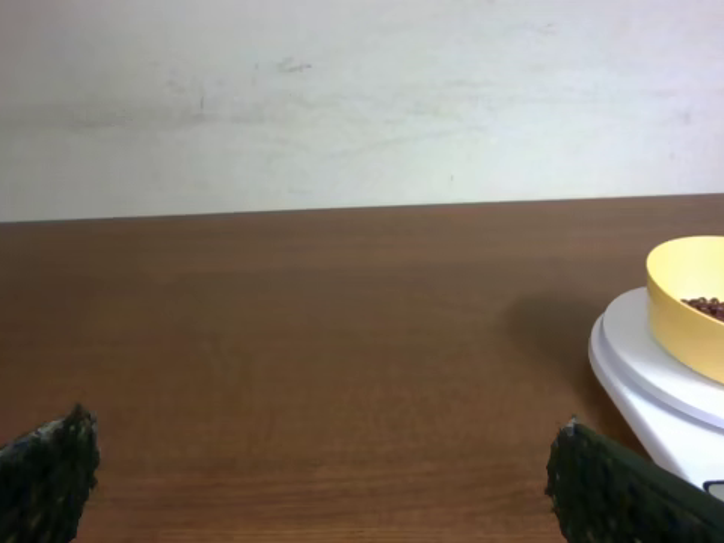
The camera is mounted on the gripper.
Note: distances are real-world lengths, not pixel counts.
Straight-line distance, the point at (119, 33) to the point at (706, 162): 69.6 cm.
Seen from the camera, the point at (687, 30) lies at a depth of 54.2 cm.
Of the point at (109, 260) and the point at (344, 195), the camera is closer to the point at (109, 260).
